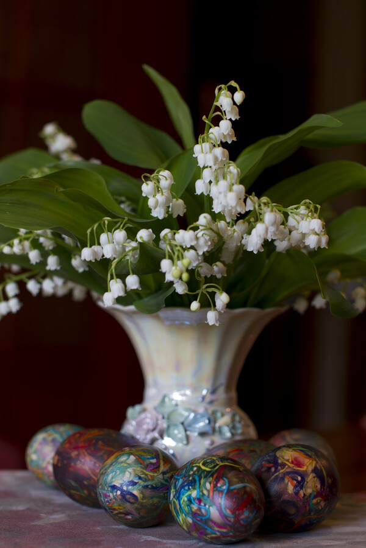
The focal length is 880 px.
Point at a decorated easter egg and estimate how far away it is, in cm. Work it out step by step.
Pixel: (216, 499)
Edge pixels: (172, 478), (260, 520)
Size in pixels = √((260 − 172)² + (520 − 478)²) = 98 px
Real size ≈ 4.4 cm
Depth = focal length × real size / size in pixels = 880 × 4.4 / 98 = 39.5 cm
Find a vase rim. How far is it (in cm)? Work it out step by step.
Pixel: (189, 313)
Edge pixels: (97, 304), (288, 308)
Size in pixels = √((288 − 97)² + (308 − 304)²) = 191 px
Real size ≈ 9.9 cm
Depth = focal length × real size / size in pixels = 880 × 9.9 / 191 = 45.6 cm
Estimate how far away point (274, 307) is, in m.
0.481
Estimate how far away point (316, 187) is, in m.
0.481
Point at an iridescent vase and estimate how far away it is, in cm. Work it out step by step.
Pixel: (190, 376)
Edge pixels: (178, 464), (201, 309)
Size in pixels = √((201 − 178)² + (464 − 309)²) = 157 px
Real size ≈ 8.4 cm
Depth = focal length × real size / size in pixels = 880 × 8.4 / 157 = 47.1 cm
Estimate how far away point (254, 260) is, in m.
0.472
